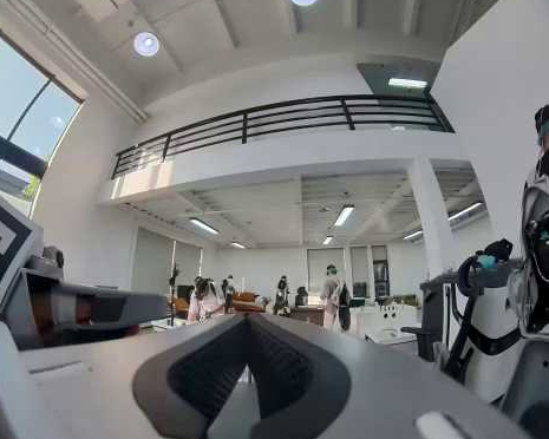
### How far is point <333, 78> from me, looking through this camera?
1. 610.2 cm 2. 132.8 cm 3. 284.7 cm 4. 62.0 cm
3

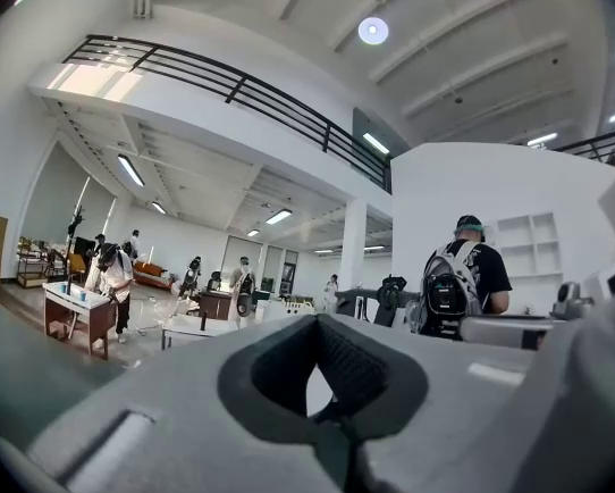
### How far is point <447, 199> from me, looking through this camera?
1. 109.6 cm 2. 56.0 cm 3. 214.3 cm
3

